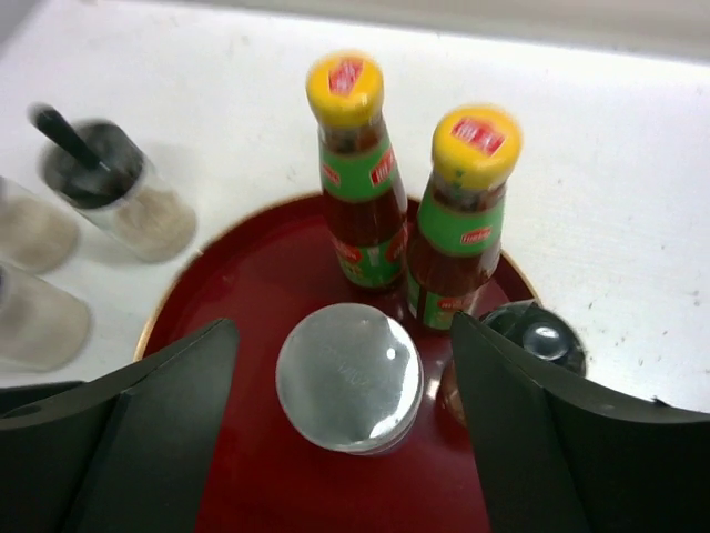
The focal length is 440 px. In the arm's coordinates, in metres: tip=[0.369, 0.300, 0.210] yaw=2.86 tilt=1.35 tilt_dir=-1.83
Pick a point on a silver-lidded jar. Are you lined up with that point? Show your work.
Silver-lidded jar: at (348, 366)
Going straight down, the gripper lands at: (353, 351)
Error right in the image ≈ -0.002 m
Error up in the image ≈ -0.006 m
Image right, in the arm's axes = (cos(yaw), sin(yaw)) = (cos(2.86), sin(2.86)) = (-0.961, 0.278)
Image up, in the arm's axes = (-sin(yaw), cos(yaw)) = (-0.278, -0.961)
Move = error right × image right + error up × image up = -0.002 × (-0.961, 0.278) + (-0.006) × (-0.278, -0.961) = (0.004, 0.005) m
Goal = tip + move = (0.369, 0.300) + (0.004, 0.005) = (0.373, 0.305) m
Distance to move = √(0.004² + 0.005²) = 0.006 m
Lined up (within 0.02 m)? 0.006 < 0.02, so yes
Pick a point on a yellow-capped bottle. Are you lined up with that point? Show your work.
Yellow-capped bottle: at (455, 241)
Going straight down, the gripper lands at: (353, 351)
Error right in the image ≈ 0.047 m
Error up in the image ≈ 0.053 m
Image right, in the arm's axes = (cos(yaw), sin(yaw)) = (cos(2.86), sin(2.86)) = (-0.961, 0.278)
Image up, in the arm's axes = (-sin(yaw), cos(yaw)) = (-0.278, -0.961)
Move = error right × image right + error up × image up = 0.047 × (-0.961, 0.278) + 0.053 × (-0.278, -0.961) = (-0.060, -0.038) m
Goal = tip + move = (0.369, 0.300) + (-0.060, -0.038) = (0.309, 0.262) m
Distance to move = √((-0.060)² + (-0.038)²) = 0.071 m
Lined up (within 0.02 m)? 0.071 ≥ 0.02, so no
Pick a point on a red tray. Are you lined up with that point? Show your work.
Red tray: at (270, 271)
Going straight down, the gripper lands at: (353, 351)
Error right in the image ≈ -0.087 m
Error up in the image ≈ 0.115 m
Image right, in the arm's axes = (cos(yaw), sin(yaw)) = (cos(2.86), sin(2.86)) = (-0.961, 0.278)
Image up, in the arm's axes = (-sin(yaw), cos(yaw)) = (-0.278, -0.961)
Move = error right × image right + error up × image up = -0.087 × (-0.961, 0.278) + 0.115 × (-0.278, -0.961) = (0.052, -0.135) m
Goal = tip + move = (0.369, 0.300) + (0.052, -0.135) = (0.421, 0.165) m
Distance to move = √(0.052² + (-0.135)²) = 0.145 m
Lined up (within 0.02 m)? 0.145 ≥ 0.02, so no
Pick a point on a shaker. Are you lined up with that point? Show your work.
Shaker: at (46, 322)
Going straight down, the gripper lands at: (353, 351)
Error right in the image ≈ -0.240 m
Error up in the image ≈ 0.063 m
Image right, in the arm's axes = (cos(yaw), sin(yaw)) = (cos(2.86), sin(2.86)) = (-0.961, 0.278)
Image up, in the arm's axes = (-sin(yaw), cos(yaw)) = (-0.278, -0.961)
Move = error right × image right + error up × image up = -0.240 × (-0.961, 0.278) + 0.063 × (-0.278, -0.961) = (0.213, -0.127) m
Goal = tip + move = (0.369, 0.300) + (0.213, -0.127) = (0.582, 0.173) m
Distance to move = √(0.213² + (-0.127)²) = 0.248 m
Lined up (within 0.02 m)? 0.248 ≥ 0.02, so no
